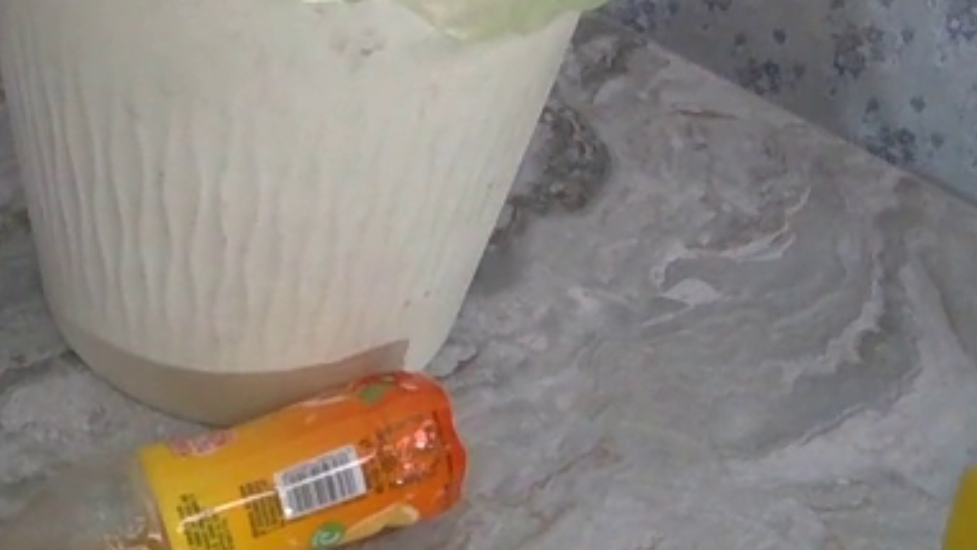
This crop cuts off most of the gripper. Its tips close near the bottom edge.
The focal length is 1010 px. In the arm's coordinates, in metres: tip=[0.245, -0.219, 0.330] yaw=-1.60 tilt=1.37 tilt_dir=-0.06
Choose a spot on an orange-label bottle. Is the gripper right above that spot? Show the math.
Orange-label bottle: pixel (349, 464)
Spot straight below the gripper: below the picture
Gap right in the picture ≈ 0.006 m
Gap up in the picture ≈ 0.181 m
Picture right, in the arm's axes = (cos(yaw), sin(yaw)) = (cos(-1.60), sin(-1.60)) = (-0.029, -1.000)
Picture up, in the arm's axes = (-sin(yaw), cos(yaw)) = (1.000, -0.029)
Move = gap right × picture right + gap up × picture up = 0.006 × (-0.029, -1.000) + 0.181 × (1.000, -0.029) = (0.181, -0.011) m
Target = tip + move = (0.245, -0.219) + (0.181, -0.011) = (0.426, -0.230) m
Length of the move = √(0.181² + (-0.011)²) = 0.181 m
Lined up (within 0.02 m)? 0.181 ≥ 0.02, so no
